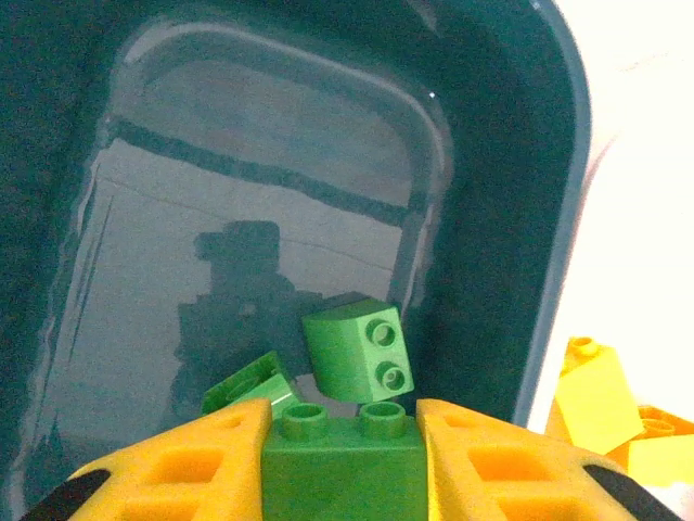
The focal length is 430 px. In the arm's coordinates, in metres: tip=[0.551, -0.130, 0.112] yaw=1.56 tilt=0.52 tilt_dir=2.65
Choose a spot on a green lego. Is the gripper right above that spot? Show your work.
Green lego: at (342, 469)
Where the gripper would land: (344, 423)
Gap right in the image: about -0.005 m
Gap up in the image: about -0.003 m
Image right, in the arm's axes = (cos(yaw), sin(yaw)) = (cos(1.56), sin(1.56)) = (0.011, 1.000)
Image up, in the arm's axes = (-sin(yaw), cos(yaw)) = (-1.000, 0.011)
Move = gap right * image right + gap up * image up = -0.005 * (0.011, 1.000) + (-0.003) * (-1.000, 0.011) = (0.003, -0.005) m
New position = tip + move = (0.551, -0.130) + (0.003, -0.005) = (0.554, -0.135) m
Distance to move = sqrt(0.003^2 + (-0.005)^2) = 0.006 m
Lined up (within 0.02 m)? 0.006 < 0.02, so yes
